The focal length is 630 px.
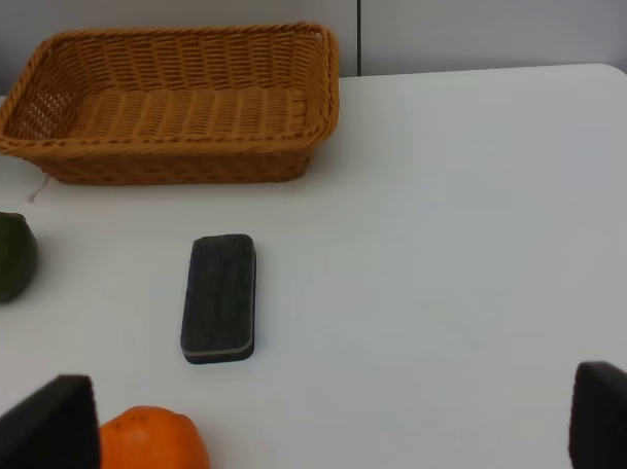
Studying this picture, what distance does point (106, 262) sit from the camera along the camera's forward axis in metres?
0.50

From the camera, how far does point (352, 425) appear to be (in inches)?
15.71

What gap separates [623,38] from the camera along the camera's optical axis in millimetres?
667

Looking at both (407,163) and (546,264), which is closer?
(546,264)

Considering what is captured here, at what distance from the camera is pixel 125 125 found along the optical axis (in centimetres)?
62.7

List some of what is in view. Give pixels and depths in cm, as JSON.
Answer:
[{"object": "tan basket", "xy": [171, 161], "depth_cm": 51.9}, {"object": "eraser", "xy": [219, 296], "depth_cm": 45.1}]

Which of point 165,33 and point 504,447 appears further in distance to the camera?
point 165,33

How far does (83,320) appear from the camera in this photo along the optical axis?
464 millimetres

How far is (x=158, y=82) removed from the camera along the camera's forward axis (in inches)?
25.95

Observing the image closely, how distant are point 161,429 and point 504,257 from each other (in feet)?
0.94

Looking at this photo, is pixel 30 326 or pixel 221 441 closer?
pixel 221 441

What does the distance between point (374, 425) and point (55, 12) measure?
52.1 centimetres

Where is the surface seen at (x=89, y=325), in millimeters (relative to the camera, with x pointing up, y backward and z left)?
(-67, -461, 164)

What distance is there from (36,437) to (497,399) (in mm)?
357

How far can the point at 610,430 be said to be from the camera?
104 mm

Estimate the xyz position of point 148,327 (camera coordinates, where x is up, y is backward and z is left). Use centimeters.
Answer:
(-6.8, -45.7, 12.0)

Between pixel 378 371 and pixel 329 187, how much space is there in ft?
0.62

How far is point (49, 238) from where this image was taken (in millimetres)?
522
